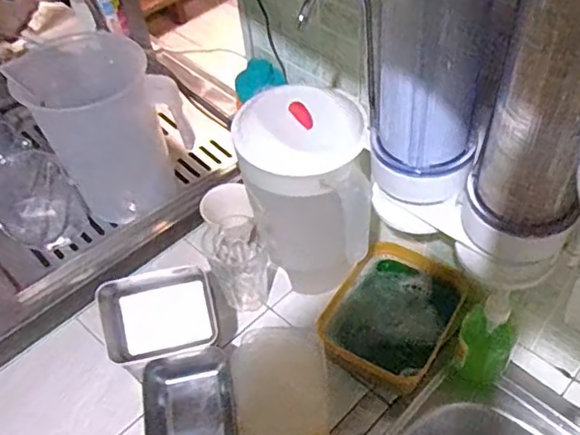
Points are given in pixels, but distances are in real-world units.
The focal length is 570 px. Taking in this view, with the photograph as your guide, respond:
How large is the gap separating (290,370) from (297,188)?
247 mm

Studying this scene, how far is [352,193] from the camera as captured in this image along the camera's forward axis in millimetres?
678

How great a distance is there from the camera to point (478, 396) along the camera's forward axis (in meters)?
0.727

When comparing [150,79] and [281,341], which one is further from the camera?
[150,79]

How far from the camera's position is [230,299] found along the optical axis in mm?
828

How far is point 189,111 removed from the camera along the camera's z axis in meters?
1.161

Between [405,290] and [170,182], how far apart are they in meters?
0.520

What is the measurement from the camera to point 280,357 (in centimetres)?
74.9

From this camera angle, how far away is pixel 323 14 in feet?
2.363

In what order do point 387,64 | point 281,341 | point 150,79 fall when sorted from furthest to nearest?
point 150,79
point 281,341
point 387,64

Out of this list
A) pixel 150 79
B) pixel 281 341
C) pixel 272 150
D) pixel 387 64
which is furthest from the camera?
pixel 150 79

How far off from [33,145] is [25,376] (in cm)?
42.7

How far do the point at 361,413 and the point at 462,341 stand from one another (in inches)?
6.51

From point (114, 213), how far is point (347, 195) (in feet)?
1.785

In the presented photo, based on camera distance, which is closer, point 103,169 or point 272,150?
point 272,150

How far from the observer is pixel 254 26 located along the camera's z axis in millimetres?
820

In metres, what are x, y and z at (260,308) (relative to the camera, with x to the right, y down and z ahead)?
(-0.042, 0.137, 0.845)

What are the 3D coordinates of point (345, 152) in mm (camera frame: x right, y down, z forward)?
(67, -74, 667)

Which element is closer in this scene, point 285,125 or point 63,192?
point 285,125

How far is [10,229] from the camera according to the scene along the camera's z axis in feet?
3.353

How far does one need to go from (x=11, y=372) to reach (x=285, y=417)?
39.8cm

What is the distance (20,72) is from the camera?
3.632 ft

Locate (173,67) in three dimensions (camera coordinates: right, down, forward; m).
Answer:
(-0.257, -0.336, 1.389)
